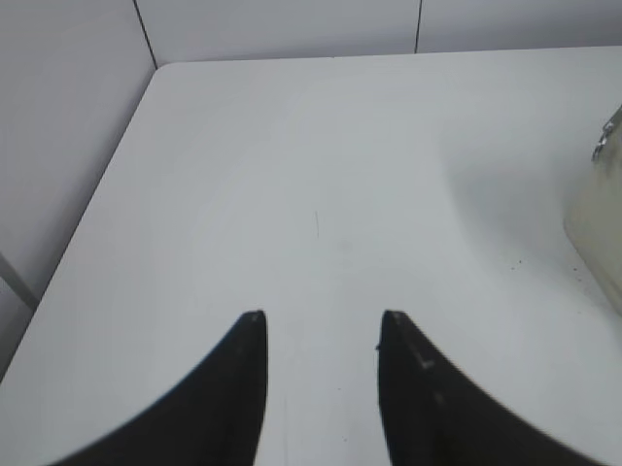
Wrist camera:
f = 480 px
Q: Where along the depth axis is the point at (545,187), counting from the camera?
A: The depth of the point at (545,187) is 47 centimetres.
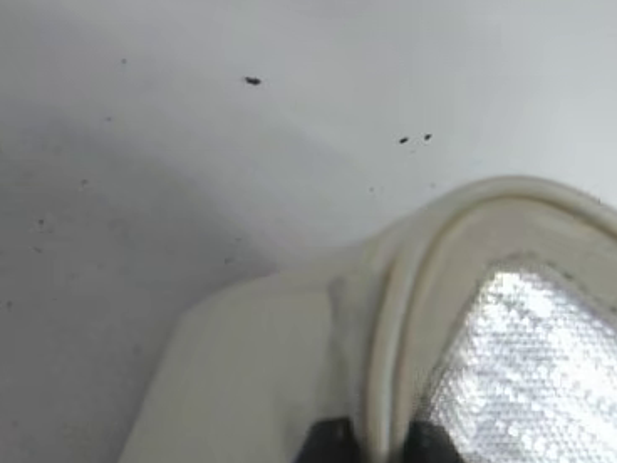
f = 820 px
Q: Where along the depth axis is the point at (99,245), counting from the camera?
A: The depth of the point at (99,245) is 25 centimetres.
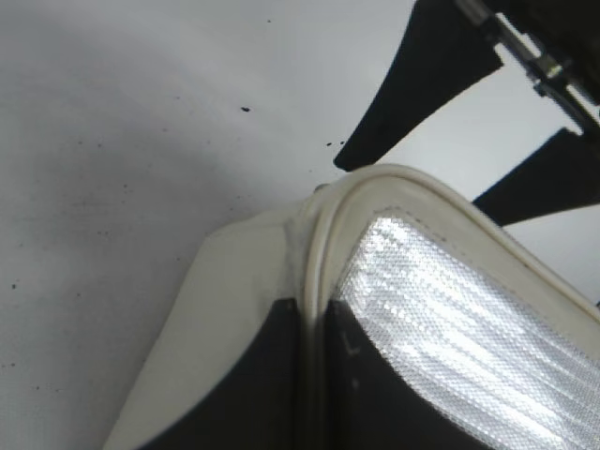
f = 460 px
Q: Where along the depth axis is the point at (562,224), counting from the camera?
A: The depth of the point at (562,224) is 33 centimetres.
